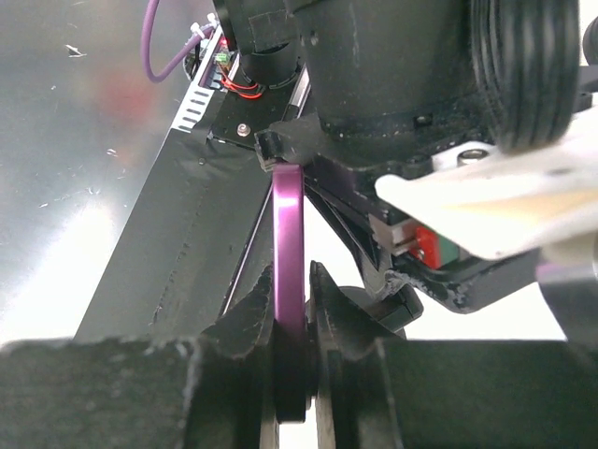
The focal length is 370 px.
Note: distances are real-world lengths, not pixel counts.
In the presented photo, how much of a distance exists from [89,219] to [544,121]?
40.8 centimetres

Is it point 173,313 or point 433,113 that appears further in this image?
point 173,313

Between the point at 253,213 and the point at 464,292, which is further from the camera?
the point at 253,213

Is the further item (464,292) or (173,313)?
(173,313)

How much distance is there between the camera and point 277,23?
291mm

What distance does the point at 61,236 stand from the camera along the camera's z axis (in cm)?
37.3

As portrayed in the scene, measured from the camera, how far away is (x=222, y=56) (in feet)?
1.368

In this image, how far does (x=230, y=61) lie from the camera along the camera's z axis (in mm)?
416

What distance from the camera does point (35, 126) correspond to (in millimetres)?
402

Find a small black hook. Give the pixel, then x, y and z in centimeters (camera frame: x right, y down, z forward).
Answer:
(269,149), at (-1.1, -3.0, 13.5)

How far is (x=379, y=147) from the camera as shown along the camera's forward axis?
86 mm

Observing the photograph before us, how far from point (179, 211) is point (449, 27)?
1.109ft

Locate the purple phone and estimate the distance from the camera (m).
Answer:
(288, 235), 0.090 m

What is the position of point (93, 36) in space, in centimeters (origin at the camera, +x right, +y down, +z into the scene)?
(-24.4, -22.7, 42.6)

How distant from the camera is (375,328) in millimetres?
84

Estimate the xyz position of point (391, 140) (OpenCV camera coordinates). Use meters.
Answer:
(0.022, -0.021, 0.086)

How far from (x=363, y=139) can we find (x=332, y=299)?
4.5 centimetres

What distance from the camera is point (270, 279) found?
0.125 meters

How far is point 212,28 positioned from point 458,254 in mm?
448
